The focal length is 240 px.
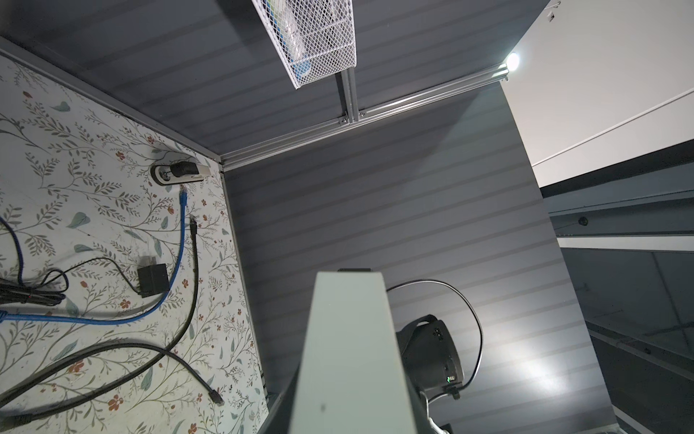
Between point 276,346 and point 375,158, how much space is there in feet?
2.119

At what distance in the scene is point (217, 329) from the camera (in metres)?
0.570

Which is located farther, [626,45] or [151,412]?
[626,45]

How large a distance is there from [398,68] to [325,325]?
0.704m

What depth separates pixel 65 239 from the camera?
333 millimetres

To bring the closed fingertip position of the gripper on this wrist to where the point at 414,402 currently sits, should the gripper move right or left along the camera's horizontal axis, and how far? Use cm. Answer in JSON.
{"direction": "right", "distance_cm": 1.7}

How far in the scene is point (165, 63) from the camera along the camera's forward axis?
1.453ft

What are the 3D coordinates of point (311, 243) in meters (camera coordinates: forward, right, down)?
(0.790, -0.117, 0.081)

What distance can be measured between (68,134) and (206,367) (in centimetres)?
45.6

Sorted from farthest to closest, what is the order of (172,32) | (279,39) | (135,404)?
1. (172,32)
2. (135,404)
3. (279,39)

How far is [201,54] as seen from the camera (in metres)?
0.446

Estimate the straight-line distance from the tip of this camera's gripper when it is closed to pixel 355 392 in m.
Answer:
0.042

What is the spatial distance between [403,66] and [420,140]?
0.723ft

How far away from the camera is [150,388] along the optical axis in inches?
15.41

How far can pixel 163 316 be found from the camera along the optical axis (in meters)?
0.447

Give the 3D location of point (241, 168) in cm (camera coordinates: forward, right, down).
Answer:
(84.2, -36.5, -15.7)

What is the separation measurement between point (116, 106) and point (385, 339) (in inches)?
25.74

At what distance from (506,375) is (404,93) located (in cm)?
83.5

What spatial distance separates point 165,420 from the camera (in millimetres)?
400

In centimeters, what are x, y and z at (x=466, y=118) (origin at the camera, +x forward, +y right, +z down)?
(77.1, 37.7, -29.2)

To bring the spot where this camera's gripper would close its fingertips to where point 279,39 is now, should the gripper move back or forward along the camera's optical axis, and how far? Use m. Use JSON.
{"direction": "forward", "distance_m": 0.220}

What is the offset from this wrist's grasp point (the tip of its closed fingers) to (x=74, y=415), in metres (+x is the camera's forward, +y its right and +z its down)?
(0.203, -0.333, 0.175)

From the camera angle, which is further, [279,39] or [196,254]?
[196,254]

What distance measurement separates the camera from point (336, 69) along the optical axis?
388 mm

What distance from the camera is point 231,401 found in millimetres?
551

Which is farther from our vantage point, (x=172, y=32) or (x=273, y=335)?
(x=273, y=335)

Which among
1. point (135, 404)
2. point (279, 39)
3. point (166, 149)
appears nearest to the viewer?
point (279, 39)
